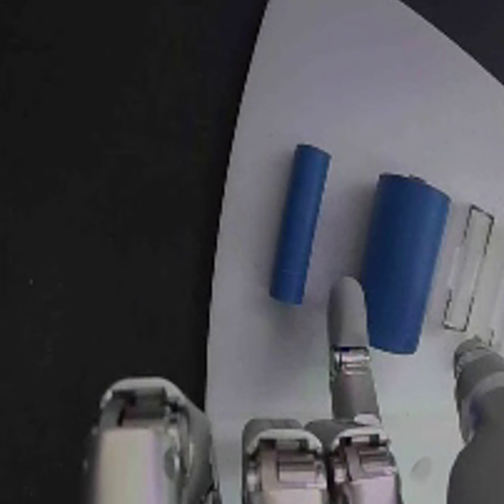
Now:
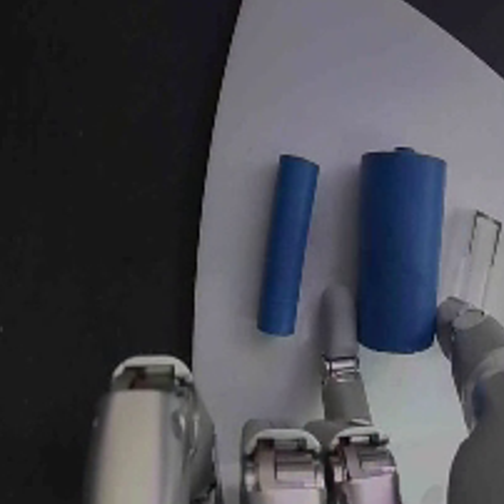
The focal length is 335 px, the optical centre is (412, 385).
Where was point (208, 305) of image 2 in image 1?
[226, 275]
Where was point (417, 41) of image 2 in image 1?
[424, 47]
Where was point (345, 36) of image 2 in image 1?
[358, 40]
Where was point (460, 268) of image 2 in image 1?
[454, 256]
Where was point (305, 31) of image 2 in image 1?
[323, 34]
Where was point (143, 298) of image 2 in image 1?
[167, 265]
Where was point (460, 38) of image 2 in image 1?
[464, 46]
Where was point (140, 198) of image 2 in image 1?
[169, 175]
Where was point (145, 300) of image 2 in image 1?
[169, 267]
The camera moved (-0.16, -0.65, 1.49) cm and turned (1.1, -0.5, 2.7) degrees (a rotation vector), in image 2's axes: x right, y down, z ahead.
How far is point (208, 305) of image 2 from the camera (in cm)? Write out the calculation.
In image 1: (226, 275)
Lens distortion: too large to triangulate
Estimated depth ≈ 10.8 cm
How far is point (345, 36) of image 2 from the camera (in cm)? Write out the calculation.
In image 1: (358, 40)
Lens distortion: too large to triangulate
Estimated depth ≈ 10.4 cm
